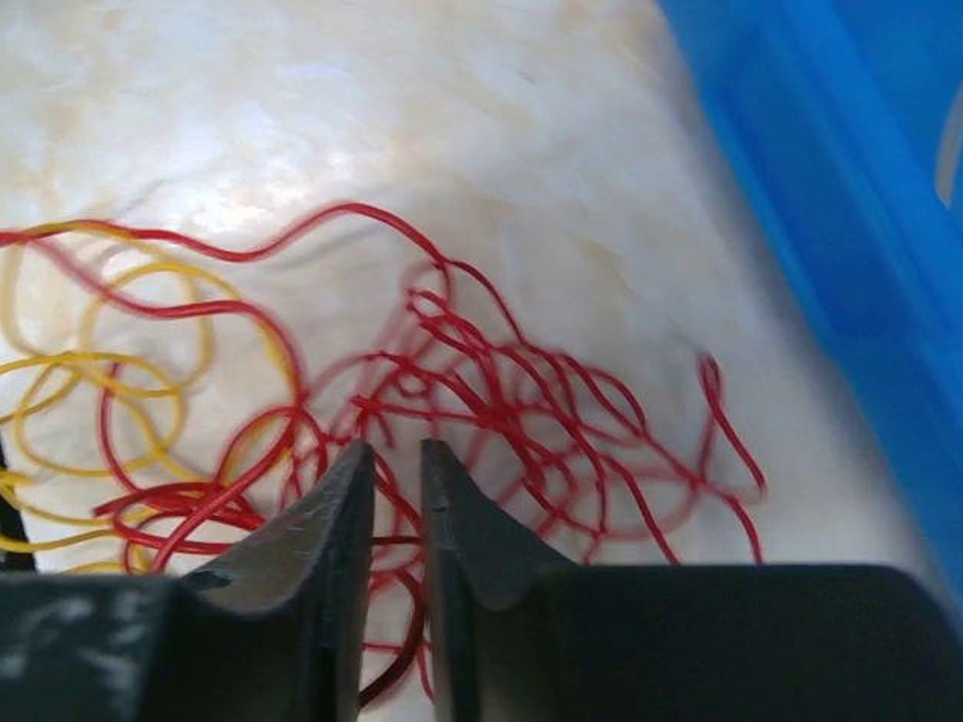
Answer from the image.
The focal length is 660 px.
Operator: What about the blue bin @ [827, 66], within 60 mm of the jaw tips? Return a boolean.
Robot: false
